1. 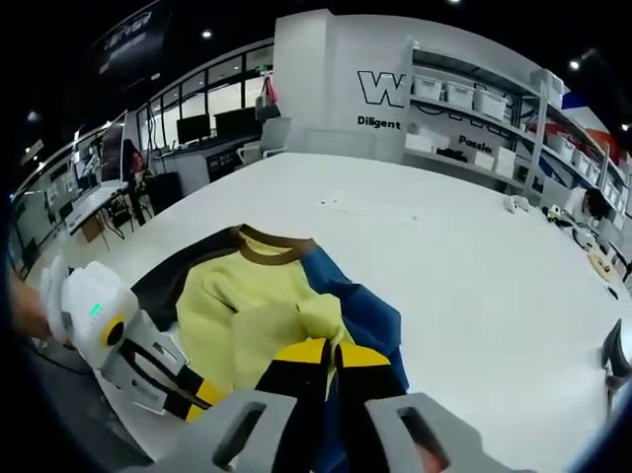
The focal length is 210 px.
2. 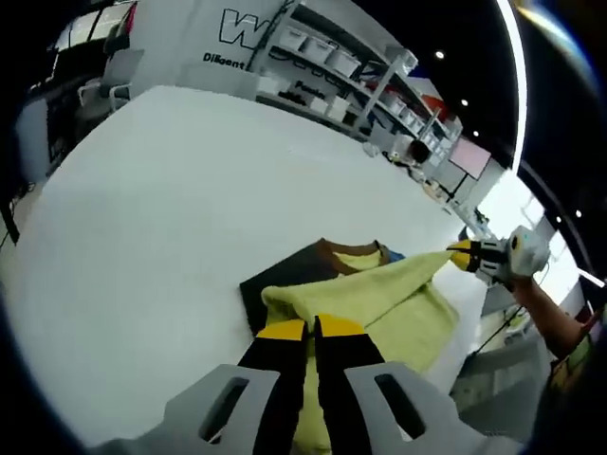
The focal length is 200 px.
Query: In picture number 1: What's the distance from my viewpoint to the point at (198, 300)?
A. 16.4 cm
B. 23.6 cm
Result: B
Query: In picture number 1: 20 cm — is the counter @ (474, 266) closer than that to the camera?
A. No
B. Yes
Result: A
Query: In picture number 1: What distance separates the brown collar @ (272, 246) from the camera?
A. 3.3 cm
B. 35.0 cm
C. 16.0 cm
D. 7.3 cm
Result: B
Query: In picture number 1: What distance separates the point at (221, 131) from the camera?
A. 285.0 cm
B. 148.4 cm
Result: A
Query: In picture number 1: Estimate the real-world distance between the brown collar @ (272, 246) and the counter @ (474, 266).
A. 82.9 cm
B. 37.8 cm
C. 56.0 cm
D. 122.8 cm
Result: B
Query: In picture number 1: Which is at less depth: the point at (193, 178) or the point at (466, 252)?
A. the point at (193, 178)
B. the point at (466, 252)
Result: B
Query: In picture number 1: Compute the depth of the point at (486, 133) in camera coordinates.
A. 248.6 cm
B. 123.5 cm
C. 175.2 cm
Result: C
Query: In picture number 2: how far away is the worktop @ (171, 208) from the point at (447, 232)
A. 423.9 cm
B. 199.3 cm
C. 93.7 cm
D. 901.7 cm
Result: C
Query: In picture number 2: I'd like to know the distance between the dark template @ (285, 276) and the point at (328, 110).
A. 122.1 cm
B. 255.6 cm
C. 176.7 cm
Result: B
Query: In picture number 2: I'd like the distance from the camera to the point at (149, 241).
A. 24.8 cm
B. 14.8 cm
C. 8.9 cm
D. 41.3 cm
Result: B
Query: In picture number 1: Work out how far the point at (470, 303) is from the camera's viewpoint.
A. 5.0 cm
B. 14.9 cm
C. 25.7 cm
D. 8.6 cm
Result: C
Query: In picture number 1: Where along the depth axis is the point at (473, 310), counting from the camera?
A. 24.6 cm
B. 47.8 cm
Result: A
